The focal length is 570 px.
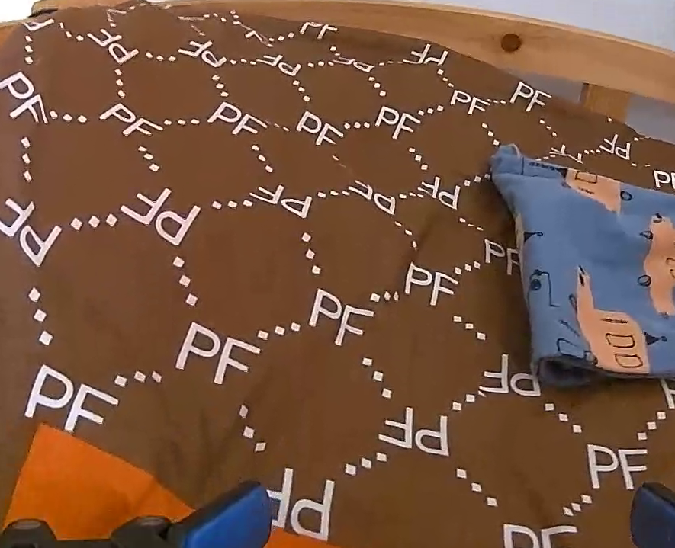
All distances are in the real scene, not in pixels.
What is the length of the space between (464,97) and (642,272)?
0.215m

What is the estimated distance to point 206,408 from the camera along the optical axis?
21.5cm

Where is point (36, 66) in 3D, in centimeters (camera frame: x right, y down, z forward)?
(-15.8, -10.9, 24.8)

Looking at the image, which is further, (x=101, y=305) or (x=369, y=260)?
(x=369, y=260)

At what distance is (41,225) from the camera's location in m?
0.214

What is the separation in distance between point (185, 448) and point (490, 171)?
31.2 cm

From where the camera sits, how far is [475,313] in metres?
0.313

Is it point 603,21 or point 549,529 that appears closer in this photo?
point 549,529

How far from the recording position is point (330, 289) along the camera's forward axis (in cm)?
29.0

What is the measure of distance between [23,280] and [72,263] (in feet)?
0.083

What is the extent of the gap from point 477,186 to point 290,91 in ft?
0.505

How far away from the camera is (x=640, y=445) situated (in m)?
0.238

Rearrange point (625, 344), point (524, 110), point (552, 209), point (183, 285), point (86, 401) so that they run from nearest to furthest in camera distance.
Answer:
point (86, 401) < point (183, 285) < point (625, 344) < point (552, 209) < point (524, 110)

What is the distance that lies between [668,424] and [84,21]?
0.416 metres

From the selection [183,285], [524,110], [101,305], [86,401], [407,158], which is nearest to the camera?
[86,401]

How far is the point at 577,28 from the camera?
469 millimetres

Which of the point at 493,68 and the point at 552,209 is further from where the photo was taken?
the point at 493,68

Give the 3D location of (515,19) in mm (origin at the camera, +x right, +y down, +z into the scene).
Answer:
(153, -242, 471)

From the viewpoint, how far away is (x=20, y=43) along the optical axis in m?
0.244

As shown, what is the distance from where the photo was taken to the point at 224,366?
0.231m

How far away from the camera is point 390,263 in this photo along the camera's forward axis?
31.4cm

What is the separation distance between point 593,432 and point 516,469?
2.03 inches

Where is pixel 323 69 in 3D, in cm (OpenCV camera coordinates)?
(-1.6, -16.1, 42.9)
